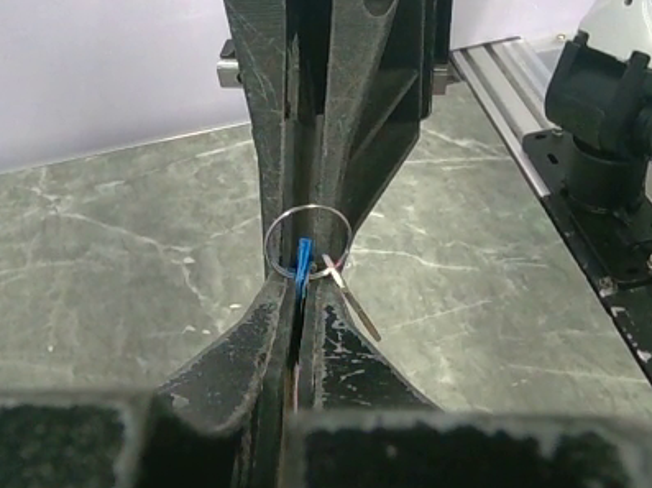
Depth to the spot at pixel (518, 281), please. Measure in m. 0.511 meters
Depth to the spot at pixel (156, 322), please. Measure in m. 0.533 meters
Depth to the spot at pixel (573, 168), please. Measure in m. 0.529 meters
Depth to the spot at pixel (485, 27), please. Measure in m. 0.754 meters
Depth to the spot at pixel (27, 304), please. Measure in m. 0.567 meters
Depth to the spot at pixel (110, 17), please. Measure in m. 0.671 meters
